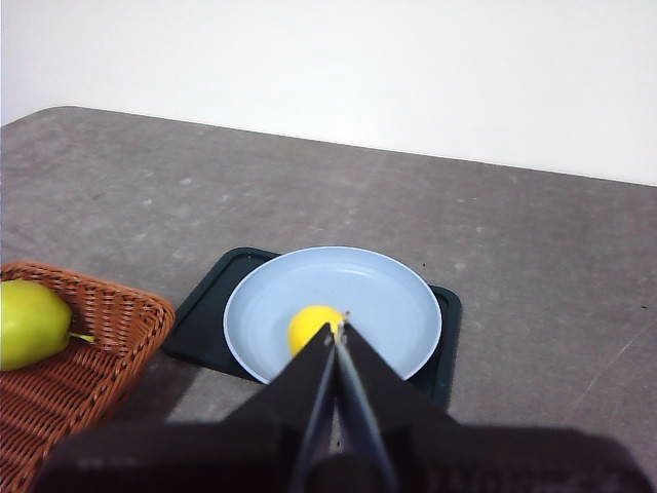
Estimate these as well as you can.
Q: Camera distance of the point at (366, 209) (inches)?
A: 25.0 in
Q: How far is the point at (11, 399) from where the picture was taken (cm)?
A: 37.7 cm
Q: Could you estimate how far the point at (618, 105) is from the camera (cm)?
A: 64.6 cm
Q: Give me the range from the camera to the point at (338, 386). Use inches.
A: 4.6 in
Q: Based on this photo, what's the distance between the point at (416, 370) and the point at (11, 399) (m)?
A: 0.331 m
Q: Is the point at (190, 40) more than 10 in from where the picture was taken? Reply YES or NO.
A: YES
